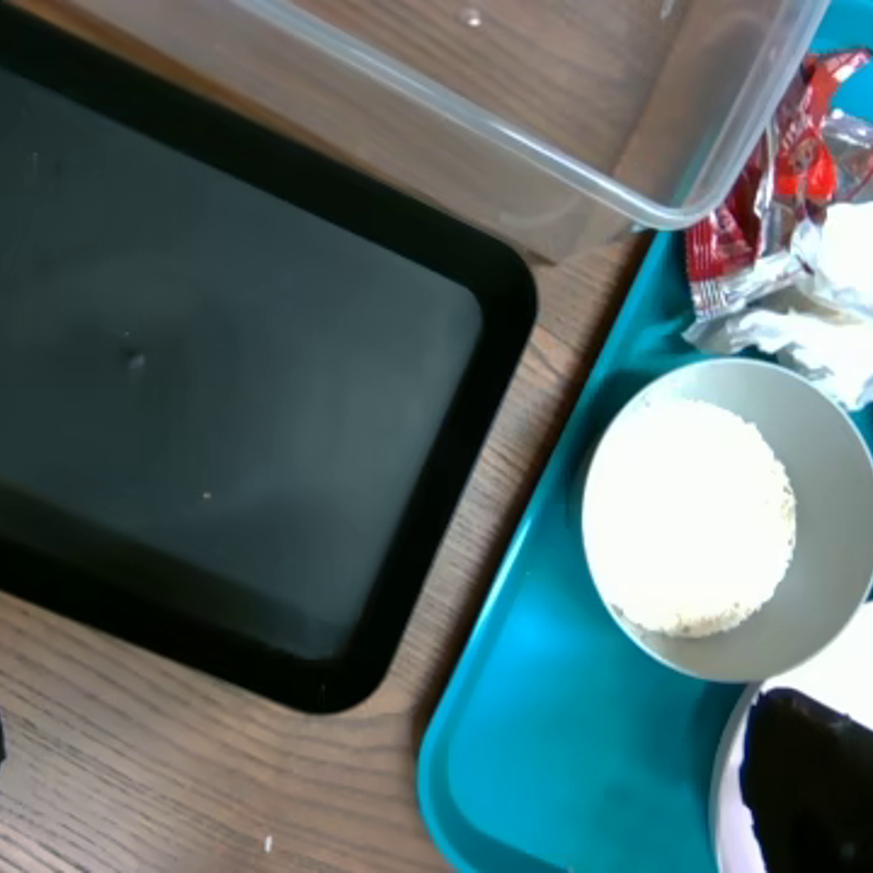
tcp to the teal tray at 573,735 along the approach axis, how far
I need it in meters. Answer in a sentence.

Projected onto the approach axis, the distance from the fingertips to the teal tray at 573,735 comes to 0.170 meters.

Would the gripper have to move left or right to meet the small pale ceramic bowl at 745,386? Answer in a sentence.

To center on the small pale ceramic bowl at 745,386, the arm must translate right.

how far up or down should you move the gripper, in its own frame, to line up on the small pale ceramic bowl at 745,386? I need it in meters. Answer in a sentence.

The up/down move of the end effector in its own frame that lines it up with the small pale ceramic bowl at 745,386 is 0.047 meters down.

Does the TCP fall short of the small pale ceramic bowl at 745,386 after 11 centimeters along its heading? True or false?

true

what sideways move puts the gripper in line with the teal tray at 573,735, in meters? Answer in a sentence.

I need to move sideways to line up with the teal tray at 573,735, and the move is 0.084 meters right.

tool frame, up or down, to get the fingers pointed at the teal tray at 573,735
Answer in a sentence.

To aim directly at the teal tray at 573,735, the end effector must shift, in its own frame, down.

